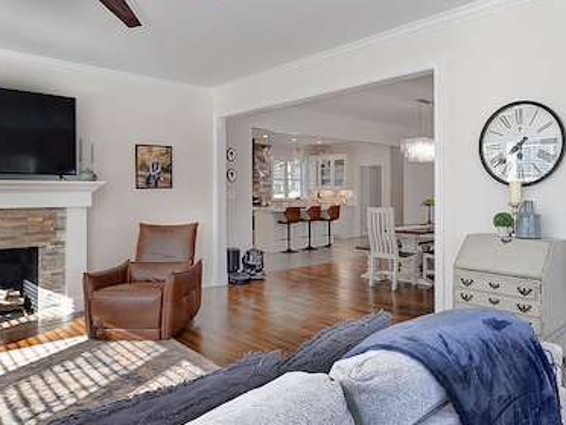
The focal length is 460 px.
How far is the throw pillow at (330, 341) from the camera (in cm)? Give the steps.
Edge pixels: (298, 371), (381, 310)
Actual span ≈ 30.7 cm
Span in the image = √((381 − 298)² + (371 − 310)²) = 103 px
Distance from the camera = focal length × actual span ÷ span in the image = 460 × 30.7 ÷ 103 = 137.1 cm
